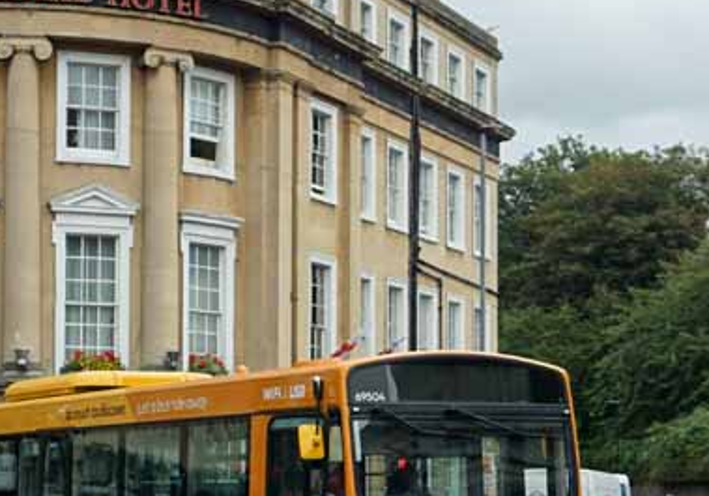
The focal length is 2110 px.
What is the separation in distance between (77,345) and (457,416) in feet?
68.9

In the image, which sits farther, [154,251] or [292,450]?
[154,251]

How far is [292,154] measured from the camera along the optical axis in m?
42.9

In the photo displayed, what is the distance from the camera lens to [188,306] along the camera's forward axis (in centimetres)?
4054

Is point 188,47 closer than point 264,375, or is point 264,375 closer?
point 264,375

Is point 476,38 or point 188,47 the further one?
point 476,38

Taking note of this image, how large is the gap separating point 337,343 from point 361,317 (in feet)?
6.52

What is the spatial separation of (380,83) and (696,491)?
32605 millimetres

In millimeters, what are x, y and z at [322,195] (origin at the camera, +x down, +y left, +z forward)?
(-1116, 678, 45010)

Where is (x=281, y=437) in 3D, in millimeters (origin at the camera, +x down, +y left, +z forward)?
(1757, 678, 19620)

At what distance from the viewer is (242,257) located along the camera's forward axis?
137 ft

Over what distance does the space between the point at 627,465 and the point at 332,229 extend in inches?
1472

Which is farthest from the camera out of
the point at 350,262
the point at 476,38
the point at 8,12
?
the point at 476,38

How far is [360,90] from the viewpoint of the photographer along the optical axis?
4666 cm

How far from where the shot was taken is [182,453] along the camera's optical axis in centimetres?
2139

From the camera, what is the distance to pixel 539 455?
19.5 metres

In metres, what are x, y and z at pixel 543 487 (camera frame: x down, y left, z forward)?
(2.18, -1.72, 19.34)

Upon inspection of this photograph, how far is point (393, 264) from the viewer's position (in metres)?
49.7

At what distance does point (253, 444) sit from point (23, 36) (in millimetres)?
20309

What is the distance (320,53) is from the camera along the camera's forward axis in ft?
146

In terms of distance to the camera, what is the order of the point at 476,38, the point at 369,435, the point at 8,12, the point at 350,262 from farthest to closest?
the point at 476,38
the point at 350,262
the point at 8,12
the point at 369,435

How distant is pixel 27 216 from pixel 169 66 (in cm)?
405

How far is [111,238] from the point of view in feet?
130
